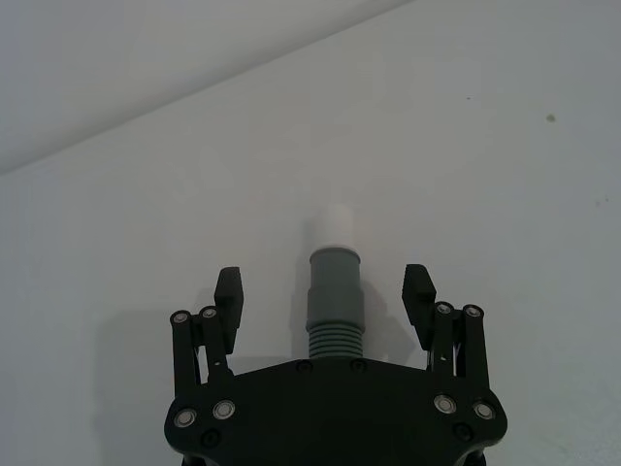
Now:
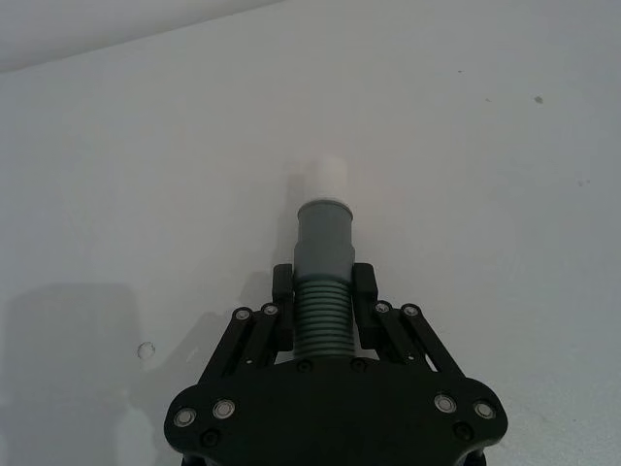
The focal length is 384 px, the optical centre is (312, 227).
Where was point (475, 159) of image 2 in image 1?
[486, 184]
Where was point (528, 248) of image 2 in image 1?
[543, 270]
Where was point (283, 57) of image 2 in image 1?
[296, 104]
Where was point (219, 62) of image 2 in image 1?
[239, 117]
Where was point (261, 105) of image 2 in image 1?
[278, 154]
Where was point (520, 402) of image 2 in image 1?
[541, 430]
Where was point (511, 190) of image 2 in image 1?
[524, 212]
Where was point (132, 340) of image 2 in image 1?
hidden
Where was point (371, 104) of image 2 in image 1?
[379, 140]
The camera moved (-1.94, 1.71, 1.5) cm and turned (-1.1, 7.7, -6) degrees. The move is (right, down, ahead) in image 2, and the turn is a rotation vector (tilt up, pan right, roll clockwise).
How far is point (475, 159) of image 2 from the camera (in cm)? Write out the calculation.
Match in image 1: (486, 184)
Lens distortion: small
Corrected for the turn = (486, 184) rotated by (1.1, -7.7, 6) degrees = (431, 194)
Parallax in x = 431 - 475 = -44 px
Pixels from centre = 431 - 312 = 119 px
Depth = (focal length * move right - pixels from centre * move ahead) / parallax = (384 * (-1.94) - 119 * 1.5) / (-44) = (-744.96 - 178.5) / (-44) = -923.46 / (-44) = 21.0 cm
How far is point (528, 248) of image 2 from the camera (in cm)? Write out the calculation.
Match in image 1: (543, 270)
Lens distortion: small
Corrected for the turn = (543, 270) rotated by (1.1, -7.7, 6) degrees = (472, 280)
Parallax in x = 472 - 528 = -56 px
Pixels from centre = 472 - 312 = 160 px
Depth = (focal length * move right - pixels from centre * move ahead) / parallax = (384 * (-1.94) - 160 * 1.5) / (-56) = (-744.96 - 240) / (-56) = -984.96 / (-56) = 17.6 cm
